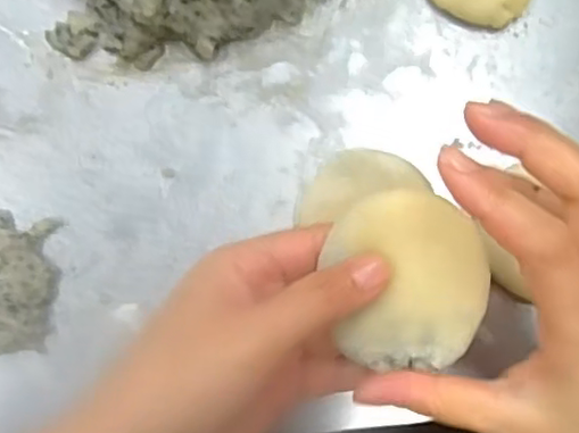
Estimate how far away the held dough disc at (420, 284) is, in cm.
26.0
